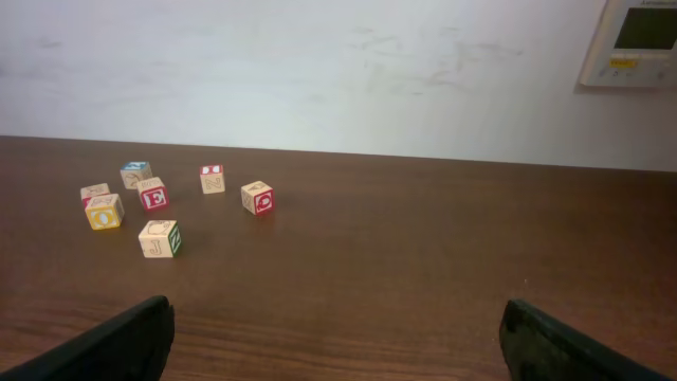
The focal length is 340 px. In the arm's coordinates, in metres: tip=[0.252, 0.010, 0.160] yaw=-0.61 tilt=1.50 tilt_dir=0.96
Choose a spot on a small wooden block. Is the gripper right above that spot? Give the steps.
Small wooden block: pixel (159, 237)
Going straight down, the gripper lands: below the image
Error right in the image ≈ -0.183 m
Error up in the image ≈ 0.220 m
Image right, in the arm's axes = (cos(yaw), sin(yaw)) = (cos(-0.61), sin(-0.61)) = (0.820, -0.573)
Image up, in the arm's axes = (-sin(yaw), cos(yaw)) = (0.573, 0.820)
Move = error right · image right + error up · image up = -0.183 · (0.820, -0.573) + 0.220 · (0.573, 0.820) = (-0.024, 0.285) m
New position = tip + move = (0.252, 0.010) + (-0.024, 0.285) = (0.228, 0.295) m
Distance to move = √((-0.024)² + 0.285²) = 0.286 m
Lined up (within 0.02 m)? 0.286 ≥ 0.02, so no
